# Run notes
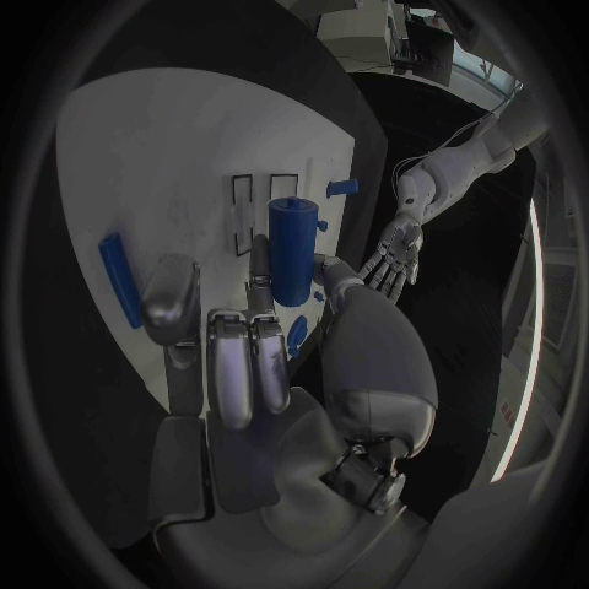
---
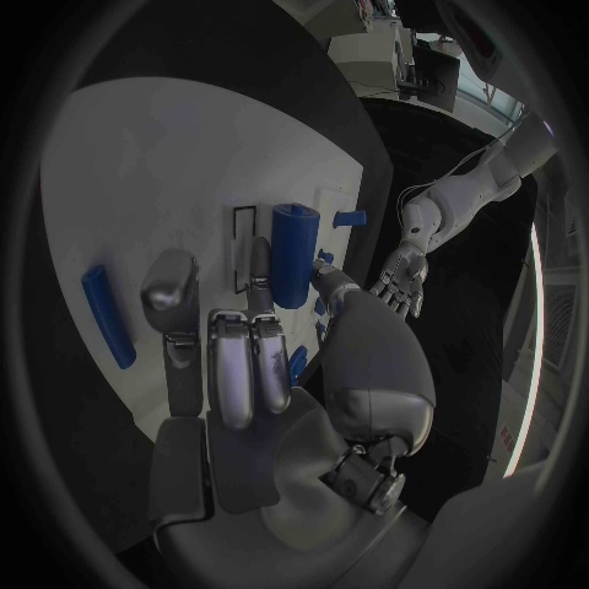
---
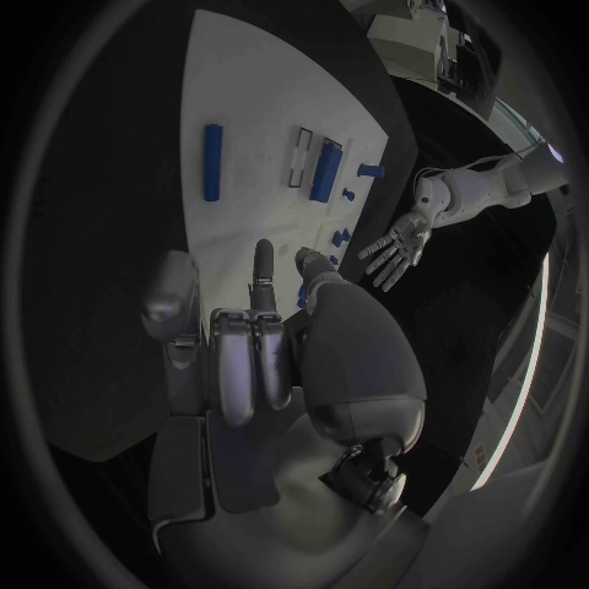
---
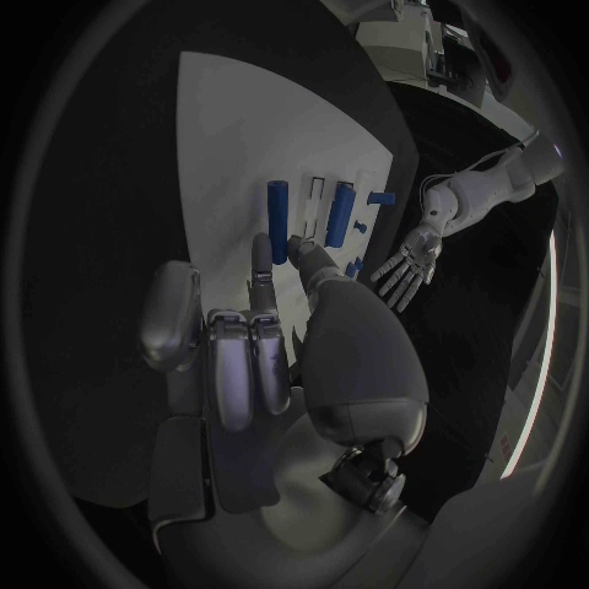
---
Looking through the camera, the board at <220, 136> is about 87 mm away.
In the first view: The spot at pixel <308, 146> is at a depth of 171 mm.
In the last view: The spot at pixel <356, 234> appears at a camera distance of 299 mm.
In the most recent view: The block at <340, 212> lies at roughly 176 mm from the camera.
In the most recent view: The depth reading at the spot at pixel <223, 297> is 153 mm.
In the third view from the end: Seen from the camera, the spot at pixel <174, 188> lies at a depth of 75 mm.
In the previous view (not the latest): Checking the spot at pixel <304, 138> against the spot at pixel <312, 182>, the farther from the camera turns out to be the spot at pixel <312, 182>.
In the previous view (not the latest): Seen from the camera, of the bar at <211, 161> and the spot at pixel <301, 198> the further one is the spot at pixel <301, 198>.
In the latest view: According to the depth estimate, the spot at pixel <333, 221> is 184 mm from the camera.
